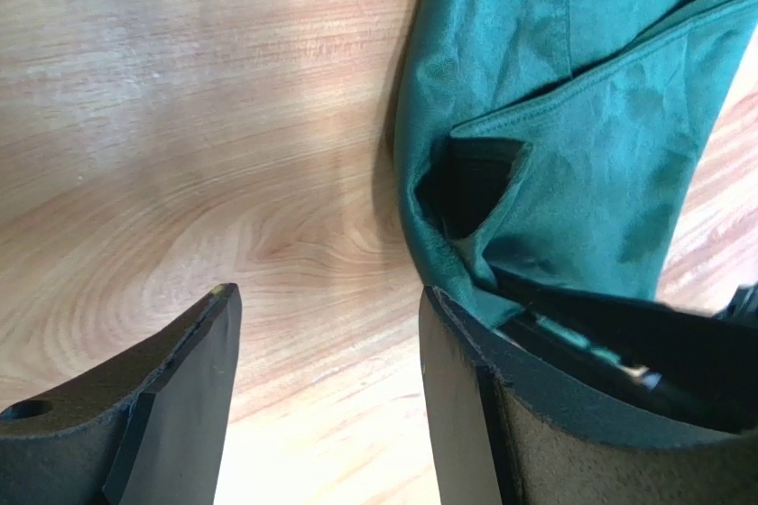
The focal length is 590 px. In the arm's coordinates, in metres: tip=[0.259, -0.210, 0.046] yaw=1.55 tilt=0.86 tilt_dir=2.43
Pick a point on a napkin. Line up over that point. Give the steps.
Napkin: at (586, 102)
Where the gripper would land: (253, 263)
Error right in the image: about 0.173 m
Error up in the image: about 0.046 m
Image right, in the arm's axes = (cos(yaw), sin(yaw)) = (cos(1.55), sin(1.55)) = (0.021, 1.000)
Image up, in the arm's axes = (-sin(yaw), cos(yaw)) = (-1.000, 0.021)
Move = error right * image right + error up * image up = 0.173 * (0.021, 1.000) + 0.046 * (-1.000, 0.021) = (-0.042, 0.174) m
Goal = tip + move = (0.259, -0.210) + (-0.042, 0.174) = (0.217, -0.036) m
Distance to move = sqrt((-0.042)^2 + 0.174^2) = 0.179 m
Lined up to begin with (within 0.02 m)? 0.179 >= 0.02, so no
